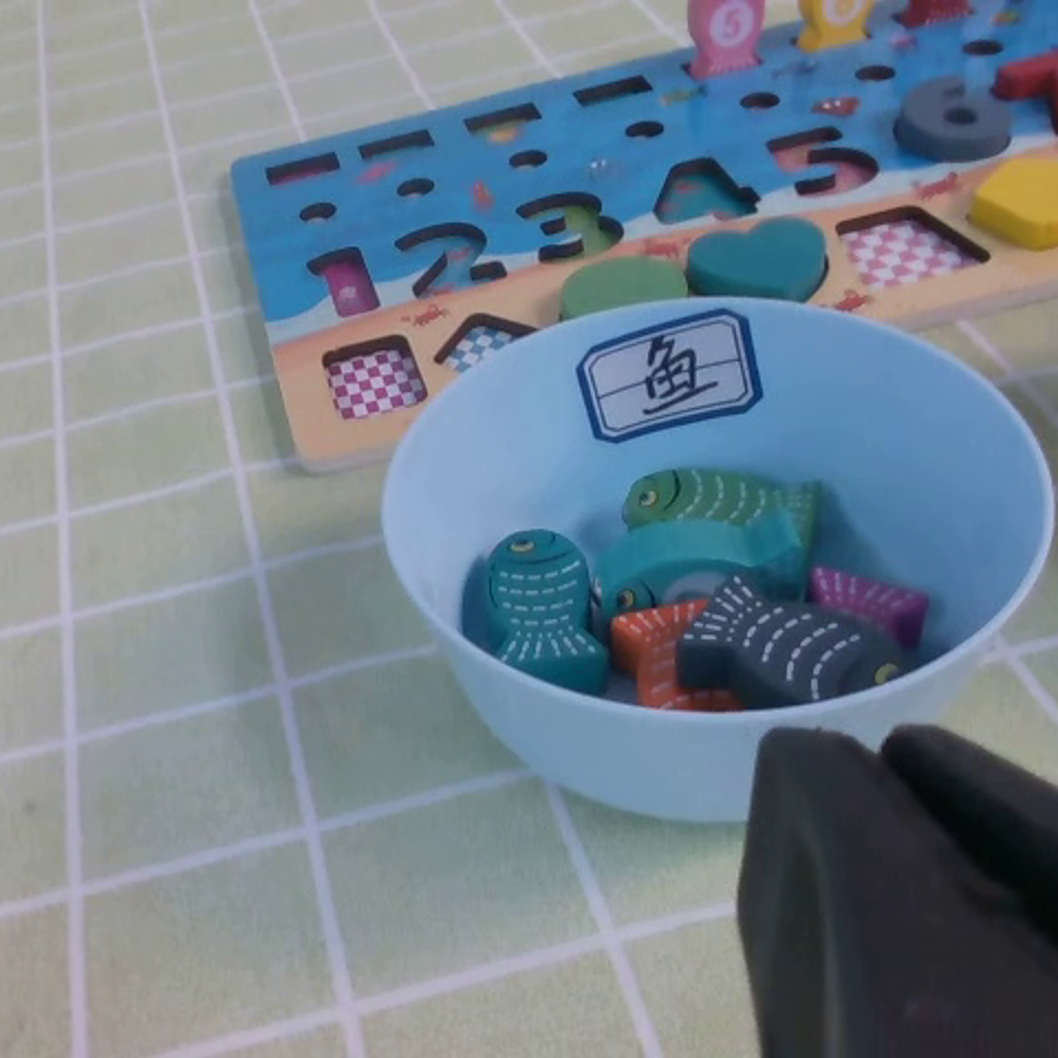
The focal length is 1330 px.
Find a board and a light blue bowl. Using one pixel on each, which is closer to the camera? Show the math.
Board: at (415, 241), depth ≈ 42.8 cm
Light blue bowl: at (931, 463), depth ≈ 26.6 cm
Compare the depths: 26.6 < 42.8
Answer: light blue bowl
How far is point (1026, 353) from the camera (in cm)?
34.5
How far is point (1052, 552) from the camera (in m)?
0.292
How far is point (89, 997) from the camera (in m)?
0.237
